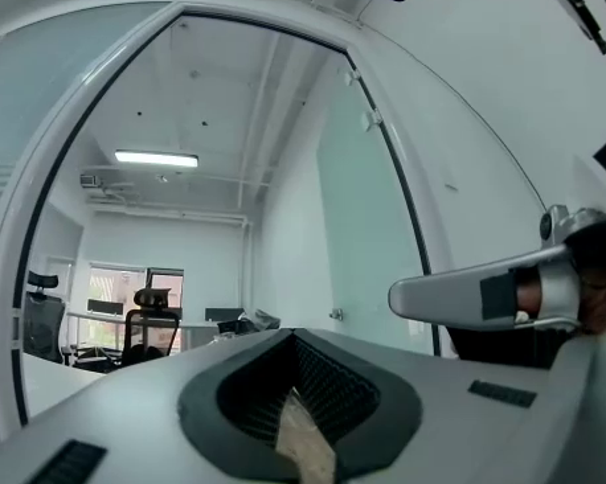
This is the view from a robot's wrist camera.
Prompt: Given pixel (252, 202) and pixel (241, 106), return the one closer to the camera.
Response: Pixel (241, 106)

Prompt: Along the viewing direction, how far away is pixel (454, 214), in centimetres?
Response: 58 centimeters

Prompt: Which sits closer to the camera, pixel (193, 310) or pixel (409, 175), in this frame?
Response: Pixel (409, 175)

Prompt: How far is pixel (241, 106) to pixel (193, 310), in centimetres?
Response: 370 centimeters

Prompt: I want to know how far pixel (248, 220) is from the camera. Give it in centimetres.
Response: 414 centimeters

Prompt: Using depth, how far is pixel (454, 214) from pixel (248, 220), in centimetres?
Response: 395 centimeters

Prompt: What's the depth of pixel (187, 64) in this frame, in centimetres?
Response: 170 centimeters

